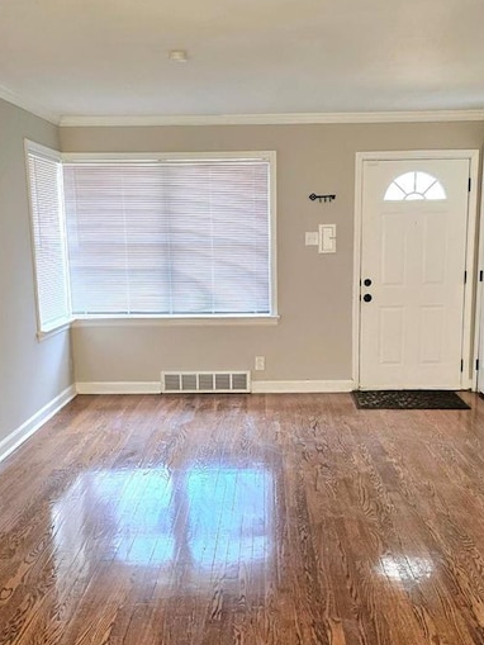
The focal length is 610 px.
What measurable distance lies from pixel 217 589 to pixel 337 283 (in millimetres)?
3565

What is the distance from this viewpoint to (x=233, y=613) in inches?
95.2

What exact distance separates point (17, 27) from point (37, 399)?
282 centimetres

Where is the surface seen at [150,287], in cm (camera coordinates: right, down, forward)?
(-86, -32, 579)

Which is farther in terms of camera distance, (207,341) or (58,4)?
(207,341)

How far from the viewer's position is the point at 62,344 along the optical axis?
5.57 meters

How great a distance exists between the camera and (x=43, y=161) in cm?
523

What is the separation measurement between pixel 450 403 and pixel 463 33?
10.2 feet

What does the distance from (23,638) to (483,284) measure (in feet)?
15.3

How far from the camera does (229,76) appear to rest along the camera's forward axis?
4.06m

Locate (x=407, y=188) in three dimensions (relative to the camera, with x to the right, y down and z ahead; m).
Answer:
(1.49, -1.20, 5.56)

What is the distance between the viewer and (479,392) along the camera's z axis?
5.62m

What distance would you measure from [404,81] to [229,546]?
3.24 m

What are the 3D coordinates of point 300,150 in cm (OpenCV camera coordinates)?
(53, -152, 551)

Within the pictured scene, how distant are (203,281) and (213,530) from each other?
9.82 feet

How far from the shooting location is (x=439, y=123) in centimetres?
546

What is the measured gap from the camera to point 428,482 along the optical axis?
12.0 feet

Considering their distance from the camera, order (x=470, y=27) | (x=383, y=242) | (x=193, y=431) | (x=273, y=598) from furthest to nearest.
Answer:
(x=383, y=242) → (x=193, y=431) → (x=470, y=27) → (x=273, y=598)

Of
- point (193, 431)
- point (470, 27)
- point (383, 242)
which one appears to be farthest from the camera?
point (383, 242)

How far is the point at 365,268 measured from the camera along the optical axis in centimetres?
563

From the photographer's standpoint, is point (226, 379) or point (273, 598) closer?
point (273, 598)

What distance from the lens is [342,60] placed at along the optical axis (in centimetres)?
365
